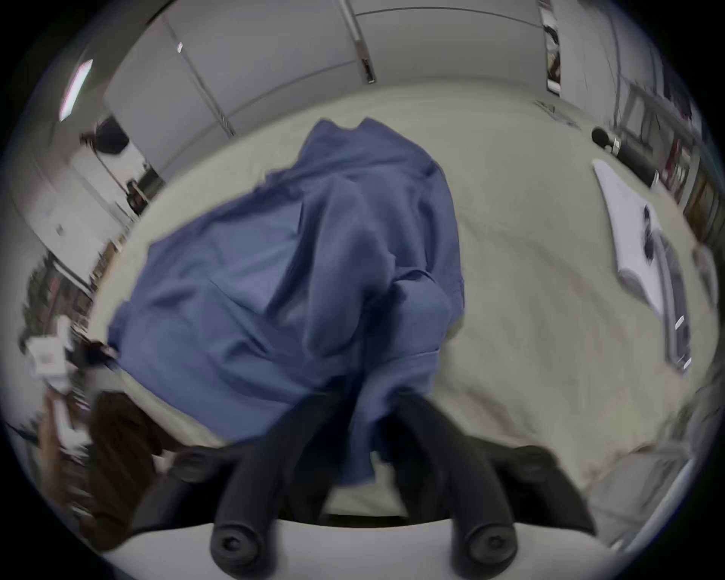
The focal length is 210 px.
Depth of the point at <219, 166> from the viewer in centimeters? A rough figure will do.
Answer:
40 centimeters
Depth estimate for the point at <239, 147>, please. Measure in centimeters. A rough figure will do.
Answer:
43 centimeters
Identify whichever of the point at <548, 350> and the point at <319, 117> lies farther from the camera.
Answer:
the point at <319, 117>
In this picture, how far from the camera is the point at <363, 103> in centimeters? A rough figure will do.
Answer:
35 centimeters
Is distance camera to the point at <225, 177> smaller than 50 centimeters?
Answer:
yep
